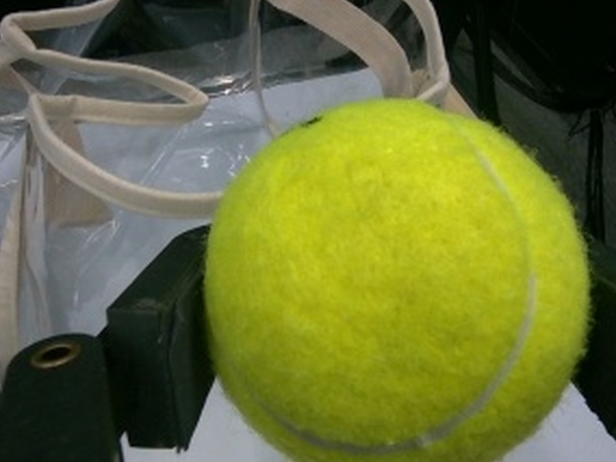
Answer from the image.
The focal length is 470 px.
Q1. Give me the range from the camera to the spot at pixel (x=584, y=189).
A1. Around 131.6 cm.

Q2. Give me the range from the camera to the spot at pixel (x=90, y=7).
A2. Around 23.8 cm.

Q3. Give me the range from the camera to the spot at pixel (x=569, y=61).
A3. Around 141.4 cm.

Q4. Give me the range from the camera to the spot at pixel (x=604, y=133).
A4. Around 144.1 cm.

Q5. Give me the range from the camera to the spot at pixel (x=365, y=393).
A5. Around 6.2 cm.

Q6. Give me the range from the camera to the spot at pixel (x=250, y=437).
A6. Around 30.8 cm.

